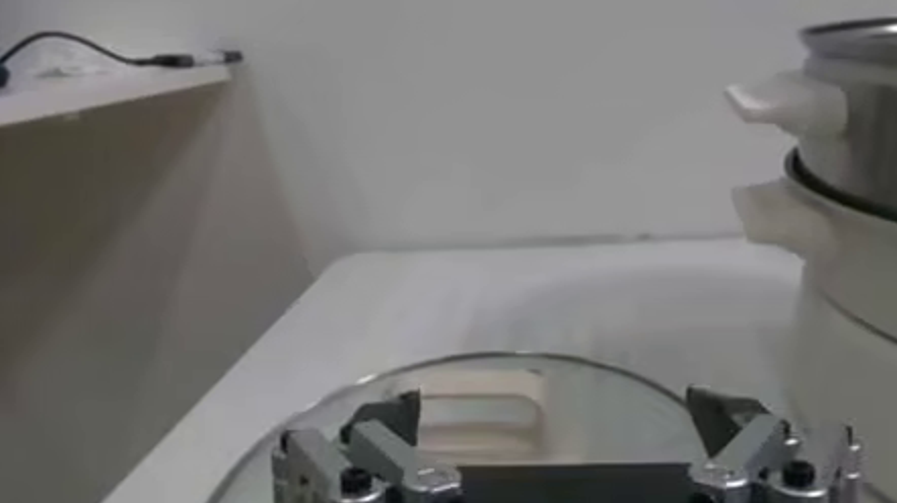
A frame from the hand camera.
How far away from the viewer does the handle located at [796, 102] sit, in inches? approx. 12 in
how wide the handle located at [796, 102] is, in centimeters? approx. 5 cm
